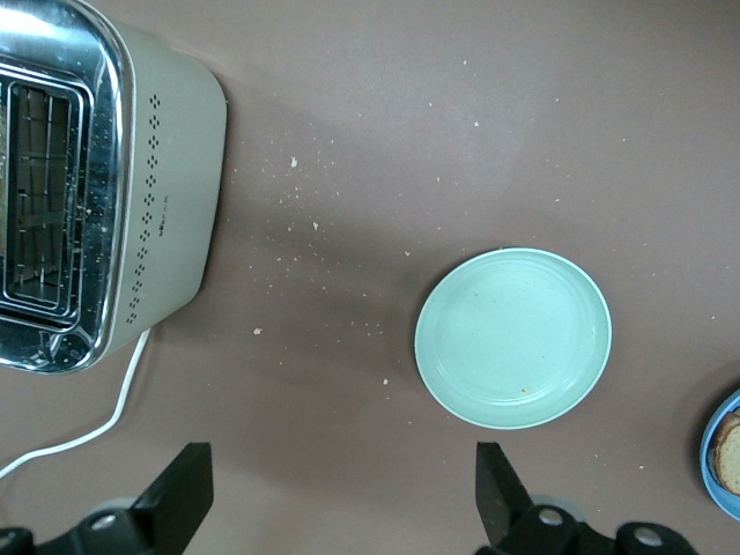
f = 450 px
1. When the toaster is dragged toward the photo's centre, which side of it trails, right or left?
left
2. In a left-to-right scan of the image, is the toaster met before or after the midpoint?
before
